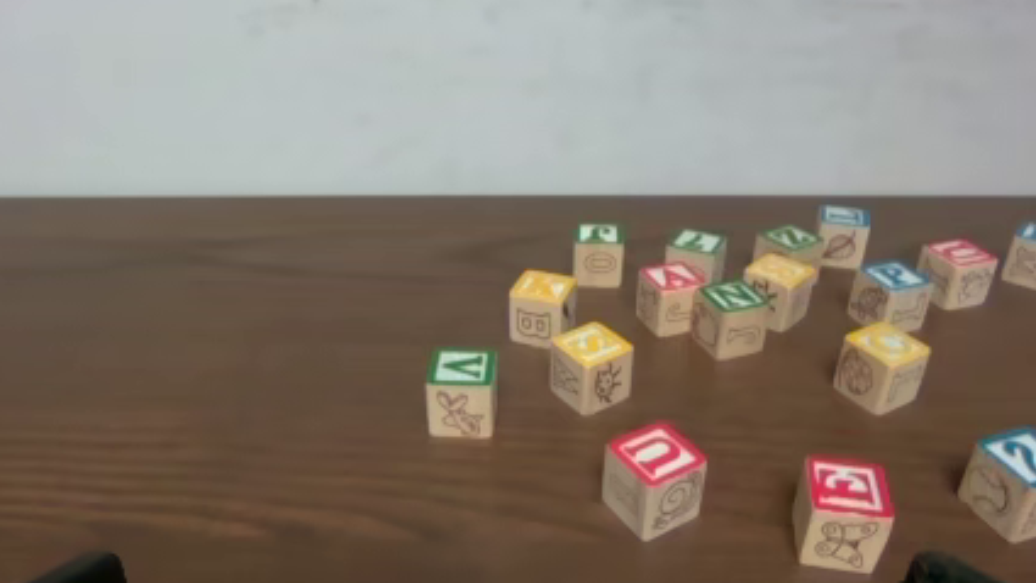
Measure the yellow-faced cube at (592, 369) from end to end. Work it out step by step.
Physical span ~ 4.4 cm
Endpoints: (592, 323), (592, 413)
Span in the image = 413 - 323 = 90 px
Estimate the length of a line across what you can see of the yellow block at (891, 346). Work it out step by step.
Physical span ~ 2.8 cm
Endpoints: (862, 330), (915, 360)
Span in the image = sqrt((915 - 862)**2 + (360 - 330)**2) = 61 px
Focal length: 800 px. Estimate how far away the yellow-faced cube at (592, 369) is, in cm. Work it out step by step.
Distance = focal length * physical span / span in the image = 800 * 4.4 / 90 = 39.1 cm
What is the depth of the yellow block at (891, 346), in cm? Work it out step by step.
Distance = focal length * physical span / span in the image = 800 * 2.8 / 61 = 36.7 cm
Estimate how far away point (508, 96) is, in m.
0.585
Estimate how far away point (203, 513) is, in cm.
33.4
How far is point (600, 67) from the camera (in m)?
0.573
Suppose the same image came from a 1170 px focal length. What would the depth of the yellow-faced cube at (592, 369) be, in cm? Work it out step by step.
Distance = focal length * physical span / span in the image = 1170 * 4.4 / 90 = 57.2 cm
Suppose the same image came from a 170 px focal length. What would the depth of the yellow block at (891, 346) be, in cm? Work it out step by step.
Distance = focal length * physical span / span in the image = 170 * 2.8 / 61 = 7.8 cm
